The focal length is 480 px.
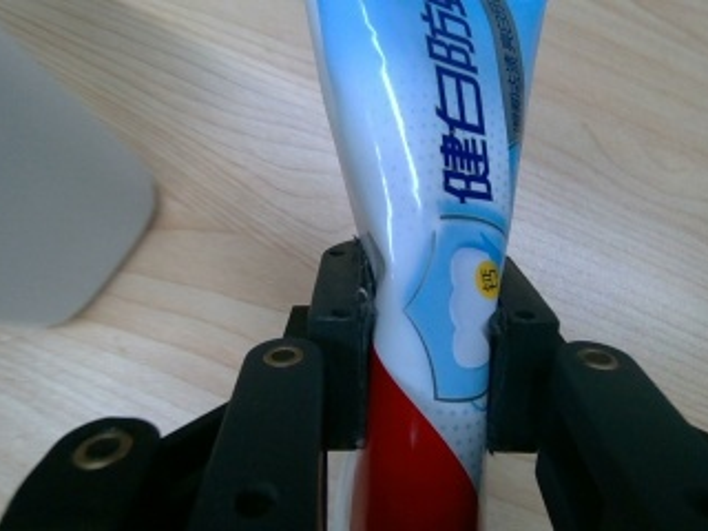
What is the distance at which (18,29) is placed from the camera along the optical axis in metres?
0.202

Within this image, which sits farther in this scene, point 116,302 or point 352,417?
point 116,302

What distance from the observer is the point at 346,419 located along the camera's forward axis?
0.081 m

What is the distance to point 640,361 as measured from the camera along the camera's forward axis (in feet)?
0.521

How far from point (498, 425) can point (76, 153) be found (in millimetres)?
124

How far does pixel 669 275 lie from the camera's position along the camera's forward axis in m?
0.164

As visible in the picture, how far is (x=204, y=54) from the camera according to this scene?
0.194 m

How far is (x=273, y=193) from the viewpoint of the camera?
0.179 meters

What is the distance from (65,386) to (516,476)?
156mm

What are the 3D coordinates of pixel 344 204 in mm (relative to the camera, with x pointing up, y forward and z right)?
(22, 177, -3)

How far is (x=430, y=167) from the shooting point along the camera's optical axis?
0.075m

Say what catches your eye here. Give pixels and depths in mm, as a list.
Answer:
- toothpaste tube [425, 222]: 76 mm

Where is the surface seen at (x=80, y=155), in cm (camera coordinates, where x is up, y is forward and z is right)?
(3.0, 13.2, -7.4)

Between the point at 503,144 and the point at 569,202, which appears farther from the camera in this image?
the point at 569,202

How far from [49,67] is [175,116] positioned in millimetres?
59

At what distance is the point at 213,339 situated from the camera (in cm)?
16.9

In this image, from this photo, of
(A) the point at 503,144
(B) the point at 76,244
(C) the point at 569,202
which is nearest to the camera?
(A) the point at 503,144
